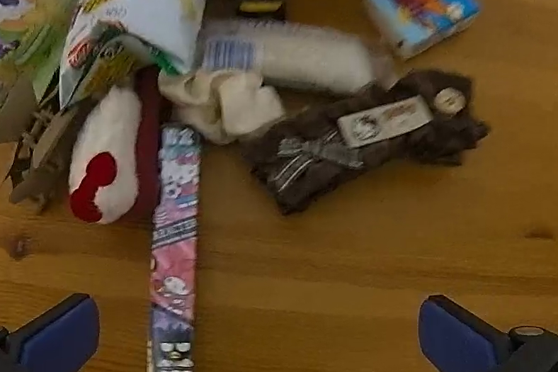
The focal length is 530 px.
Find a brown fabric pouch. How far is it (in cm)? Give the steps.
Pixel: (299, 159)
Opposite edges: (258, 179), (471, 105)
Size in pixels = √((471 − 258)² + (179 − 105)²) = 225 px
True size ≈ 12.7 cm
Distance = focal length × true size ÷ size in pixels = 530 × 12.7 ÷ 225 = 29.9 cm
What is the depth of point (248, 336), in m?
0.270
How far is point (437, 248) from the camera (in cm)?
28.6
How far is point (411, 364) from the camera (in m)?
0.265
